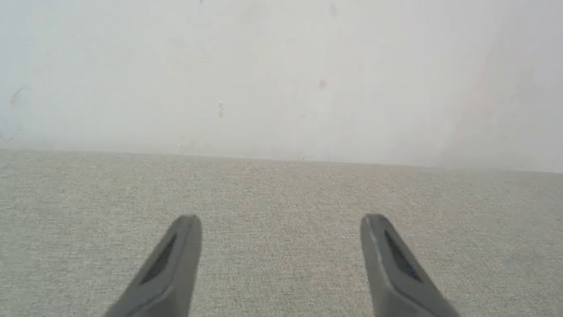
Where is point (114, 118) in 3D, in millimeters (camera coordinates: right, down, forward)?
(-200, -48, 502)

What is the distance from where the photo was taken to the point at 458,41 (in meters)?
0.529

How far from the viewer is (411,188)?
39.5cm

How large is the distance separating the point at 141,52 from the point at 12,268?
297 mm

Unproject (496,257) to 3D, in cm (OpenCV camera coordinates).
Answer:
(16.6, 7.7, 31.0)

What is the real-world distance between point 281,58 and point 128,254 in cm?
31.7

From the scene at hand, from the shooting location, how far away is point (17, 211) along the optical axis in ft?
0.913

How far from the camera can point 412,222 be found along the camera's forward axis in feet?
1.103

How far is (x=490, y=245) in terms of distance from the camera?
322 mm

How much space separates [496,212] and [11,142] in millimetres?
538

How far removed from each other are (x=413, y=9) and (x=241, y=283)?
402mm

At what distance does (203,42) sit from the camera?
18.65 inches

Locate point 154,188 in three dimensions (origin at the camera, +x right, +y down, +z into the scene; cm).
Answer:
(-10.0, 2.4, 32.9)

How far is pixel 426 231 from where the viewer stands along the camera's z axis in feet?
1.066

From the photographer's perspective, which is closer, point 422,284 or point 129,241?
point 422,284

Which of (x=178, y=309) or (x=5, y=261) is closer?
(x=178, y=309)

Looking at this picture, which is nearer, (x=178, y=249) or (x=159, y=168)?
(x=178, y=249)

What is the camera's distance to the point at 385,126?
579mm

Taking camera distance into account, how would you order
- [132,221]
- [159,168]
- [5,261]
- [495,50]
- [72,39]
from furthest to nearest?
[495,50], [72,39], [159,168], [132,221], [5,261]

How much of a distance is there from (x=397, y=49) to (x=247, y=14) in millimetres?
194

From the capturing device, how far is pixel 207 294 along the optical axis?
0.764 ft

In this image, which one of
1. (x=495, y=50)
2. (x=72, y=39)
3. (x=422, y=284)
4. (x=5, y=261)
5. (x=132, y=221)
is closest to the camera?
(x=422, y=284)

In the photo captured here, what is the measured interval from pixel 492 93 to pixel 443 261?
38.2 centimetres
